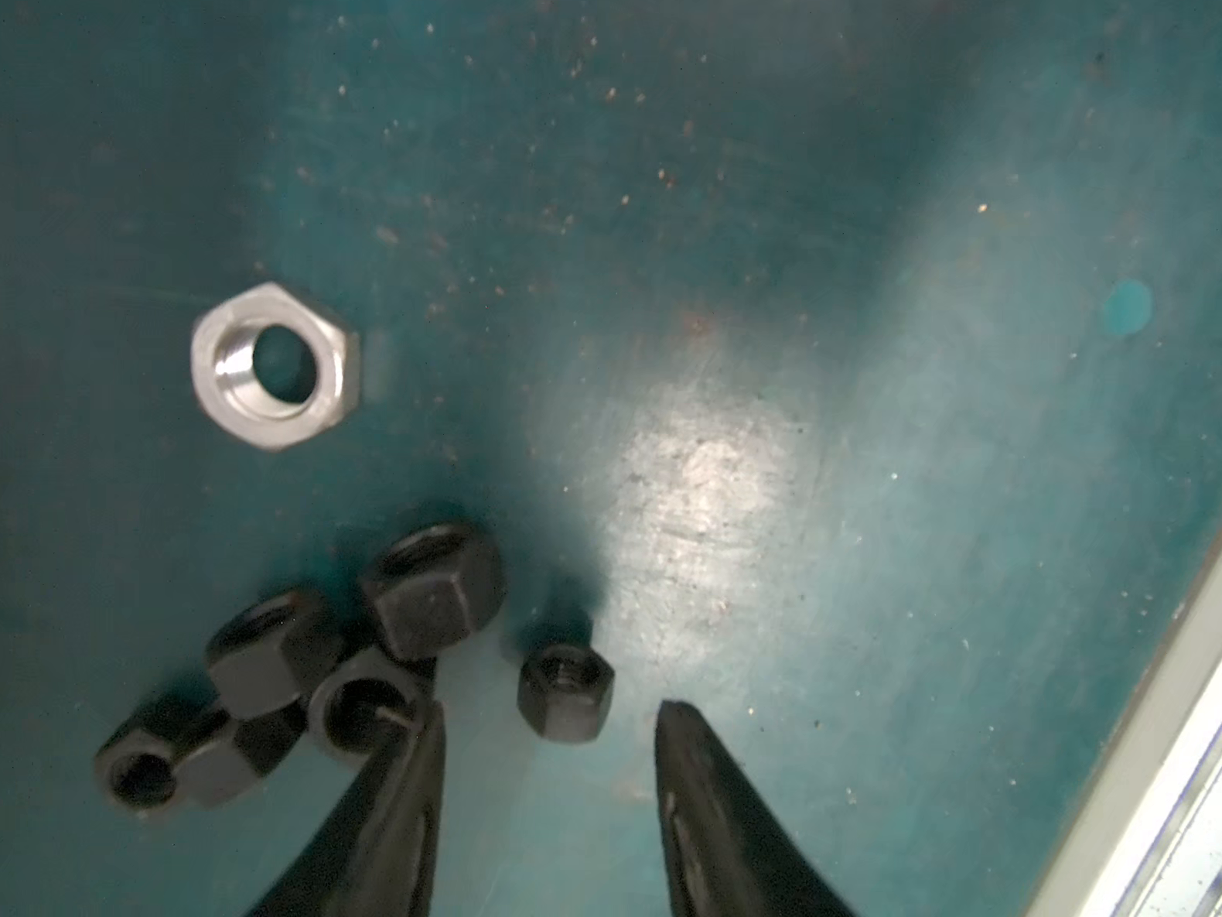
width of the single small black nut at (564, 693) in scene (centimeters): 1.9
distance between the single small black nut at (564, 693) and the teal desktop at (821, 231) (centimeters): 9.6
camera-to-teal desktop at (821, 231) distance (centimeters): 9.9
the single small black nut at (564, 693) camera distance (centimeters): 10.0
